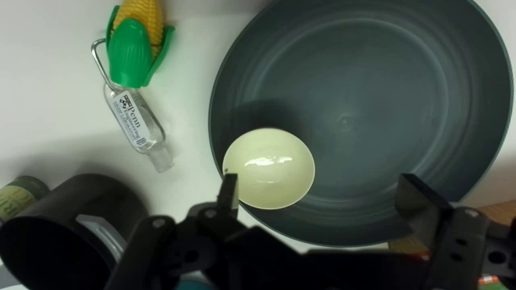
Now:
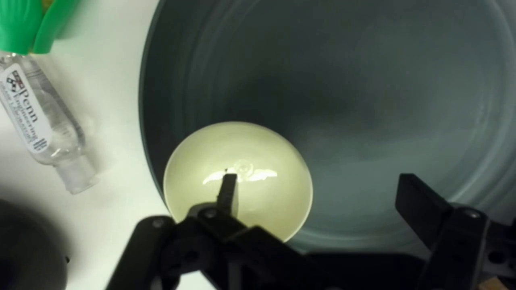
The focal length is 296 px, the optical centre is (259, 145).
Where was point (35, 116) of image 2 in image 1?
[138, 123]
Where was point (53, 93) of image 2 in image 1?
[147, 108]
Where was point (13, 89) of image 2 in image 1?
[124, 106]
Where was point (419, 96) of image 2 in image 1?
[385, 107]
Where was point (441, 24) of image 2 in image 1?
[397, 62]
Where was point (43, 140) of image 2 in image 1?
[143, 138]
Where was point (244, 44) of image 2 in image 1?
[270, 76]
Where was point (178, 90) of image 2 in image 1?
[227, 104]
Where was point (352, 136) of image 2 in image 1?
[341, 133]
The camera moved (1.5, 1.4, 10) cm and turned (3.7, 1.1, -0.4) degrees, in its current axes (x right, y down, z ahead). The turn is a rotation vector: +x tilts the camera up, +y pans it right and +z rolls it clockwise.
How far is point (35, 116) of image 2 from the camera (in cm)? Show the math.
In image 1: (138, 123)
Lens distortion: small
Without the rotation = (138, 123) rotated by (-3.7, -1.1, 0.4) degrees = (132, 141)
Parallax in x = 132 - 35 = 97 px
Pixels from centre = 132 - 259 = -127 px
Depth = (focal length · move right - pixels from centre · move ahead) / parallax = (296 · 1.5 - (-127) · 10) / 97 = (444 - (-1270)) / 97 = 1714 / 97 = 17.7 cm
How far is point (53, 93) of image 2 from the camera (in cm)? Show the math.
In image 1: (147, 108)
Lens distortion: small
Without the rotation = (147, 108) rotated by (-3.7, -1.1, 0.4) degrees = (141, 126)
Parallax in x = 141 - 53 = 88 px
Pixels from centre = 141 - 259 = -118 px
Depth = (focal length · move right - pixels from centre · move ahead) / parallax = (296 · 1.5 - (-118) · 10) / 88 = (444 - (-1180)) / 88 = 1624 / 88 = 18.5 cm
